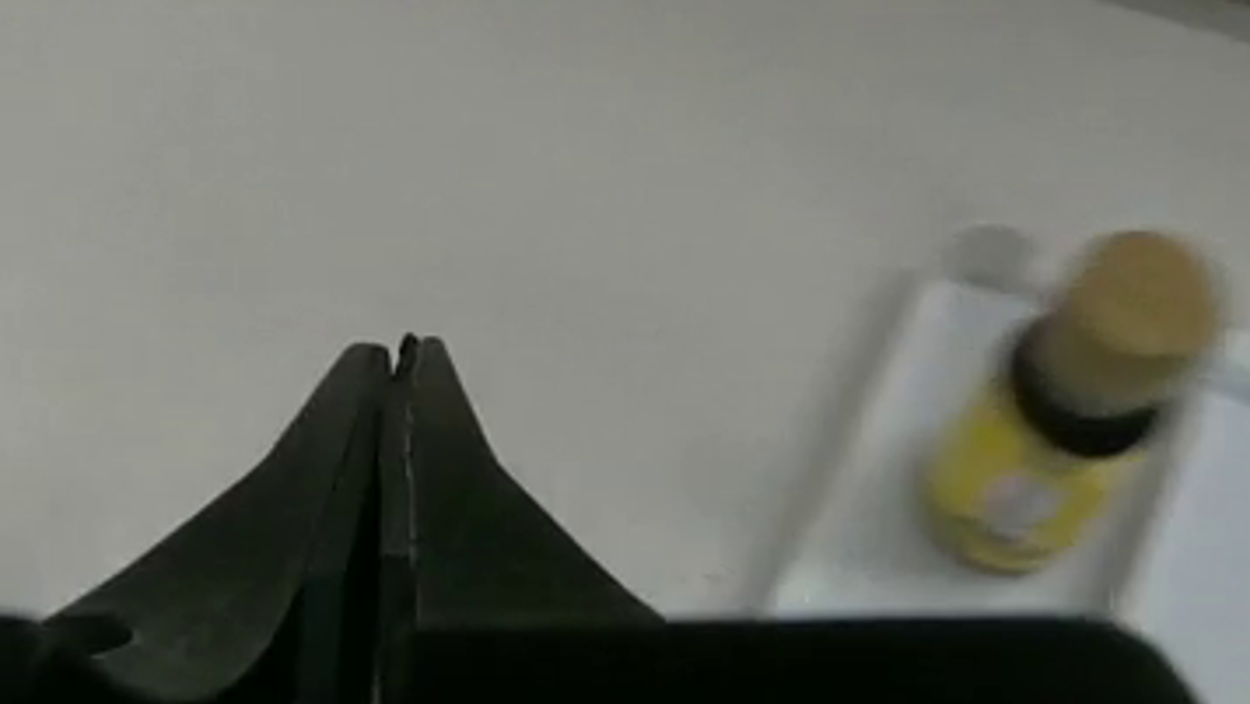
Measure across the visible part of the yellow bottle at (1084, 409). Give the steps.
Actual span ≈ 3.4 cm
Opposite edges: (1007, 355), (1141, 450)
Span in pixels = √((1141 - 1007)² + (450 - 355)²) = 164 px
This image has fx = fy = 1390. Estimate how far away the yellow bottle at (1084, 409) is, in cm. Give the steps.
Distance = focal length · actual span / span in pixels = 1390 · 3.4 / 164 = 28.8 cm
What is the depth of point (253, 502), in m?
0.098
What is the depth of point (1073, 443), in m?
0.299
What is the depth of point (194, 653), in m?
0.070
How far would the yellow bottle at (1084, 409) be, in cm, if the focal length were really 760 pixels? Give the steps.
Distance = focal length · actual span / span in pixels = 760 · 3.4 / 164 = 15.8 cm
